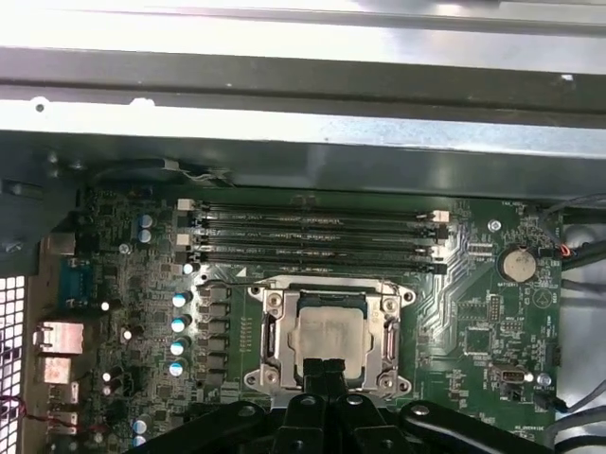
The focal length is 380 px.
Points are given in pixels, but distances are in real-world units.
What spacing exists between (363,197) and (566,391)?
0.186 meters

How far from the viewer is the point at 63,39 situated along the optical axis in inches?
10.14

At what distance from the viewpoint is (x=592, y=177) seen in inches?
6.15

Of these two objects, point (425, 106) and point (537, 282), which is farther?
point (537, 282)

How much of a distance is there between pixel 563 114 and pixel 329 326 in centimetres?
16.8

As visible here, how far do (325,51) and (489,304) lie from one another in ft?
0.656

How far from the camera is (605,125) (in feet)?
0.274

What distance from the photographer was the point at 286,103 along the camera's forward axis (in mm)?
83

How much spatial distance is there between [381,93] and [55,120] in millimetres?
73

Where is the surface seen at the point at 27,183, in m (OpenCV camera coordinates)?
(-0.113, -0.020, 0.154)

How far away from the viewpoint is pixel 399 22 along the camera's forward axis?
26.1cm

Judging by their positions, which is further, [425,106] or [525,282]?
[525,282]

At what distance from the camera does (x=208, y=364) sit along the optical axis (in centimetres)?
22.5

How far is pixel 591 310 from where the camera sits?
0.246 meters

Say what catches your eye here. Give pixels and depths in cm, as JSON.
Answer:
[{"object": "thin metal lever rod", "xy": [263, 339], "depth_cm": 22.4}]

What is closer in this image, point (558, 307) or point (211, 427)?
point (211, 427)

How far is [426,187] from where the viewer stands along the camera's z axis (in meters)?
0.206

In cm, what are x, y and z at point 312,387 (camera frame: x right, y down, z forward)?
(0.4, 5.4, 13.0)
